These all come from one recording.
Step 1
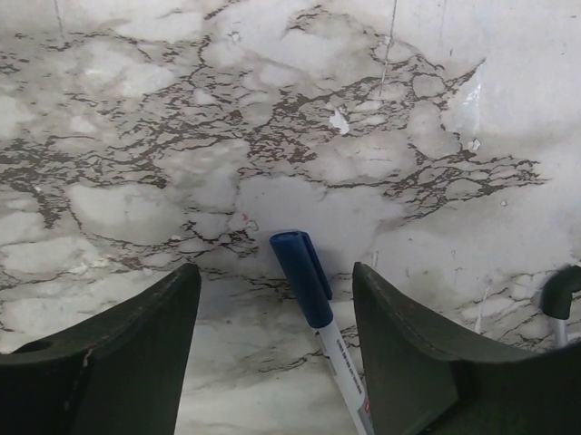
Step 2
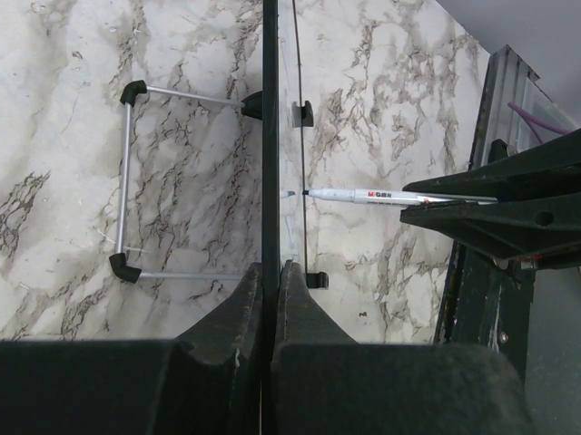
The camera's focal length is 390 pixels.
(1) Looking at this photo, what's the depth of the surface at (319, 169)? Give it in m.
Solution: 0.396 metres.
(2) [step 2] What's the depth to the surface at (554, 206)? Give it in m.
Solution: About 0.205 metres from the camera.
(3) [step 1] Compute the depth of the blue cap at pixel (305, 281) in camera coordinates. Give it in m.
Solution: 0.151 metres from the camera.
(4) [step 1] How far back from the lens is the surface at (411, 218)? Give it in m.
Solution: Estimated at 0.158 metres.
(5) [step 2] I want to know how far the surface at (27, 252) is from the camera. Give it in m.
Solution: Somewhere near 0.254 metres.
